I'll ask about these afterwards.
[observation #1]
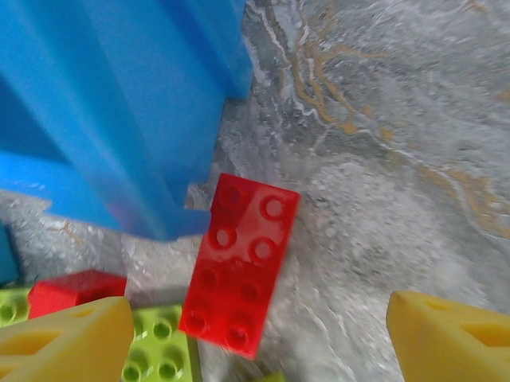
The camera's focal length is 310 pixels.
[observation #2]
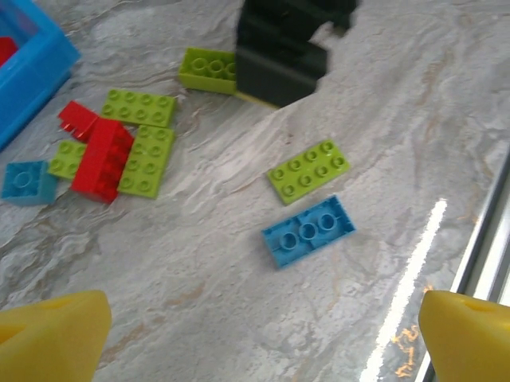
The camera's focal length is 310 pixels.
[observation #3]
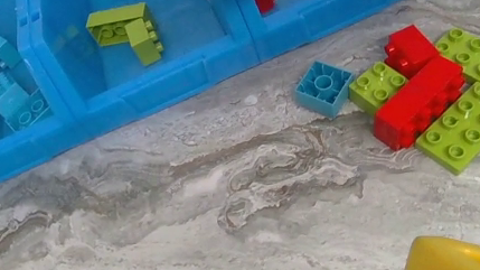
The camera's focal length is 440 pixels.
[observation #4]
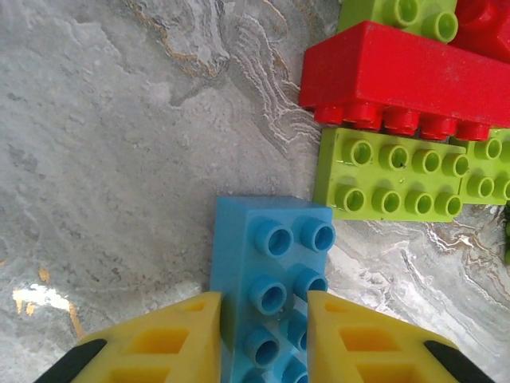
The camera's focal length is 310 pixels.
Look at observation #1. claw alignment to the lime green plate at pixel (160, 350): Left by 0.041m, then down by 0.043m
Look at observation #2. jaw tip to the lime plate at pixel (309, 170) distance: 0.180m
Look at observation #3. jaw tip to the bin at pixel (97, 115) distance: 0.272m
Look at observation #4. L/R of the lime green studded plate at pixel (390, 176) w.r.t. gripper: Right
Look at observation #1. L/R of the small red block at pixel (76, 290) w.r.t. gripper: Left
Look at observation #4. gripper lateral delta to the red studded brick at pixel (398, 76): Right by 0.036m
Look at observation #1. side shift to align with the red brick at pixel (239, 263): Left by 0.007m
